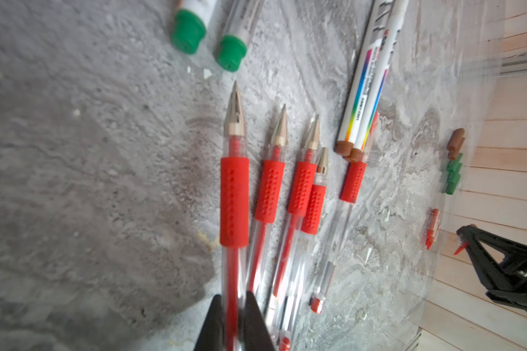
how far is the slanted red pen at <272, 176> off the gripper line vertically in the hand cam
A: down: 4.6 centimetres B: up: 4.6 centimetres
B
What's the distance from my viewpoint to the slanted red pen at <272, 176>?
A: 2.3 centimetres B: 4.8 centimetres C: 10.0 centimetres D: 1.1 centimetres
C
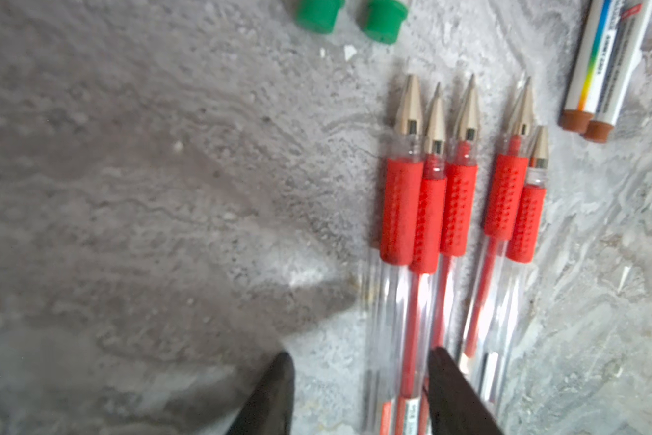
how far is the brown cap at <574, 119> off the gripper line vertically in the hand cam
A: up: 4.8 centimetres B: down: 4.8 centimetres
A
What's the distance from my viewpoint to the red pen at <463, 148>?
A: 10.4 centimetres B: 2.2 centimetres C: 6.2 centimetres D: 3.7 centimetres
A
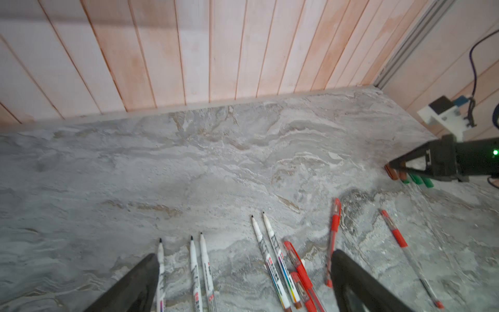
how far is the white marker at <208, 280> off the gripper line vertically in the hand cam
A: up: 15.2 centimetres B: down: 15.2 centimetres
B
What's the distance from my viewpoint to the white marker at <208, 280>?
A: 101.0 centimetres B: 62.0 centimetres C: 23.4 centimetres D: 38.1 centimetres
C
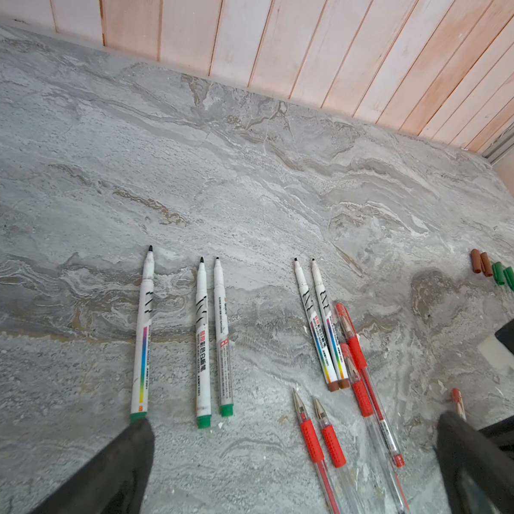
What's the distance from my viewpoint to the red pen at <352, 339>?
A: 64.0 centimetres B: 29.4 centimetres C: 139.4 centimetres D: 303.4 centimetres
B
